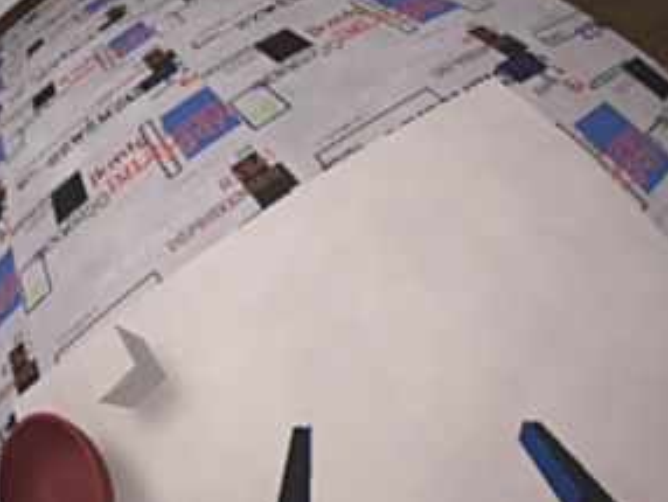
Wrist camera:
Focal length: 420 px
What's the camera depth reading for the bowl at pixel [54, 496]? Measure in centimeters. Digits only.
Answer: 16.0
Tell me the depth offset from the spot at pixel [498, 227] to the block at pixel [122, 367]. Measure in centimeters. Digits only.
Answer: -3.0
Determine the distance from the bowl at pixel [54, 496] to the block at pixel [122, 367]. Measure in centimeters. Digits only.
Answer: 9.7
